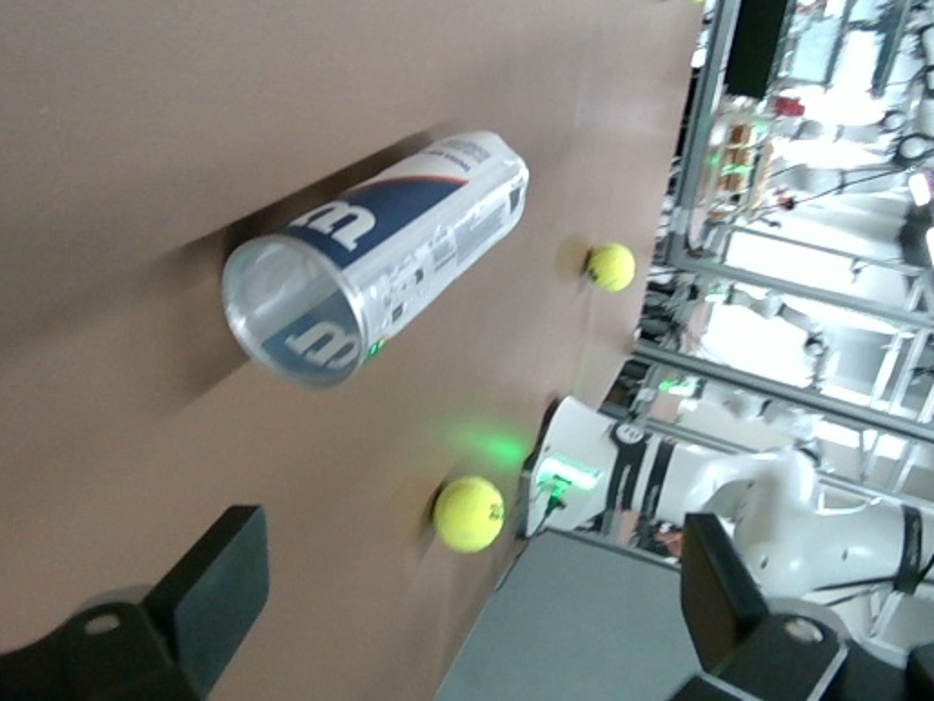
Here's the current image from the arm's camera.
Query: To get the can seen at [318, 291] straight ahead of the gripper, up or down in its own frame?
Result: up
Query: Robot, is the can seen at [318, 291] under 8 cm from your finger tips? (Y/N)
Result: N
